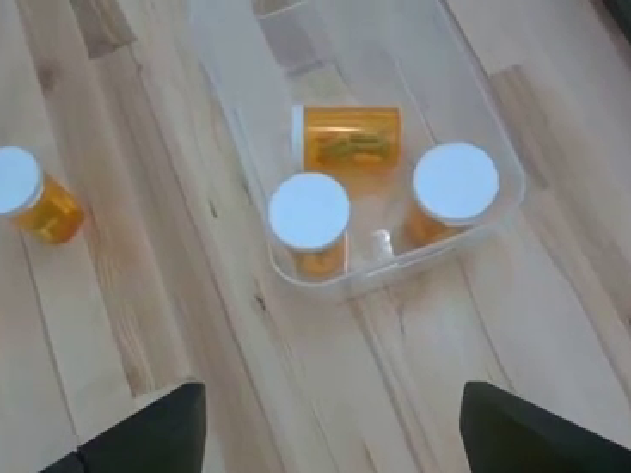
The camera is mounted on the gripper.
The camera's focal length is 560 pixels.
If the pill bottle located at (18,193) and the white cap located at (454,172) traded places, would the white cap located at (454,172) end up to the right or left of the pill bottle located at (18,193)?

left

As the camera sees it, on which side, left or right, is the white cap located at (454,172) free to be touched without a sideways swipe also catching the pill bottle located at (18,193)?

right

